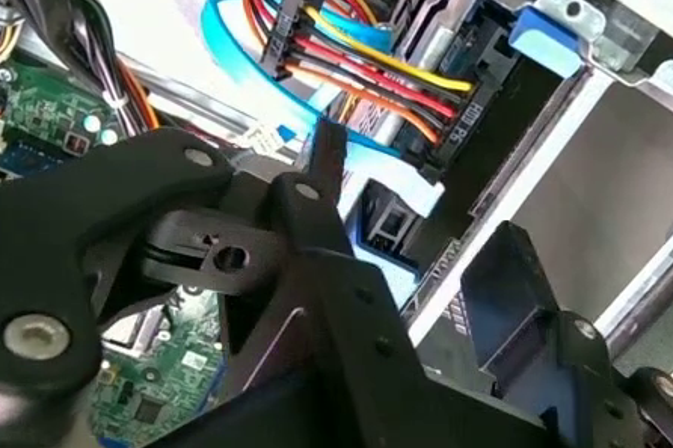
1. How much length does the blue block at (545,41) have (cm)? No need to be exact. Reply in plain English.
Measured end to end, the blue block at (545,41) is approximately 2 cm.
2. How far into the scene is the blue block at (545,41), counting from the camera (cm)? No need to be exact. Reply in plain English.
From where the picture was taken, the blue block at (545,41) is about 13 cm away.
